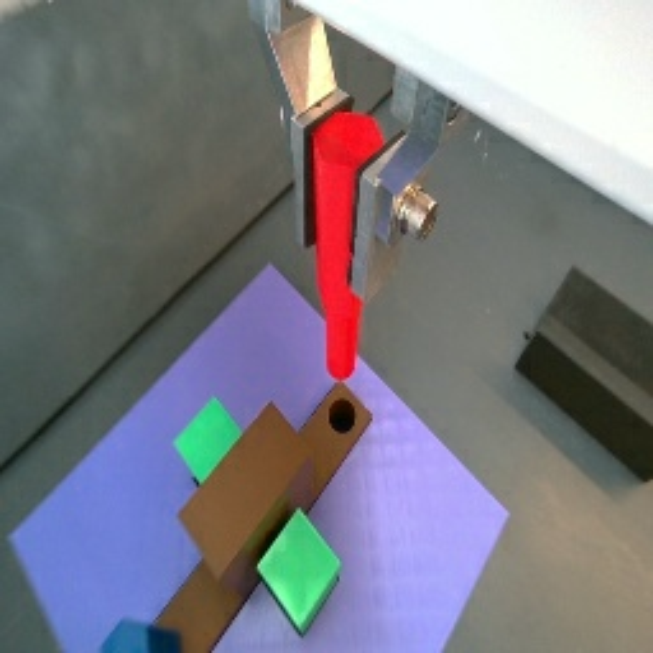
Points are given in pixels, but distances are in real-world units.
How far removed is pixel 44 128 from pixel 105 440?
0.197 meters

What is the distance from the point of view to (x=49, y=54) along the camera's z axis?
315 mm

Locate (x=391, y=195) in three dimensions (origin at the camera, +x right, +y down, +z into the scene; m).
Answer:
(0.021, -0.029, 0.116)

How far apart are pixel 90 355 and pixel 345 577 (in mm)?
259

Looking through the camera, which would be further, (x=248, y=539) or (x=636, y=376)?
(x=636, y=376)

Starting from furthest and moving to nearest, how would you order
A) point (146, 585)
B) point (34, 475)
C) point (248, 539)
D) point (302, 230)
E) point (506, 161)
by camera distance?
point (506, 161) → point (34, 475) → point (146, 585) → point (248, 539) → point (302, 230)

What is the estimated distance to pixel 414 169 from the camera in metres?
0.116

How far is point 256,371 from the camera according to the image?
0.981 ft

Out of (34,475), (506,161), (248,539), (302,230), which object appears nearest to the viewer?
(302,230)

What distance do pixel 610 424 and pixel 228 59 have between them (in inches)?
16.62

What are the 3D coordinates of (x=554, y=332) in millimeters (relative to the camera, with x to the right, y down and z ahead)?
(220, 2, 370)

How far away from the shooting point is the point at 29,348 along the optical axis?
1.058 feet

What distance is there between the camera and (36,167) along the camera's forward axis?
316 mm

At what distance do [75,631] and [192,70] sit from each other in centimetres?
35.0

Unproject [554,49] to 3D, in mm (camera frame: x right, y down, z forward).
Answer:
(37, -33, 62)

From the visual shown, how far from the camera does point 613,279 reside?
40.3 centimetres

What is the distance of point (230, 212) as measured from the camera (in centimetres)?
40.9

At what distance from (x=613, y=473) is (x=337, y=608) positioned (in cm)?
24.8

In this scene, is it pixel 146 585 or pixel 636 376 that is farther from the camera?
pixel 636 376

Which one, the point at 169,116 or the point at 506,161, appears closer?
the point at 169,116

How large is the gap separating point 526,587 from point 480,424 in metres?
0.096

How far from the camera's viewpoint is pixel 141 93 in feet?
1.164

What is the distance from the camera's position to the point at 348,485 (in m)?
0.265
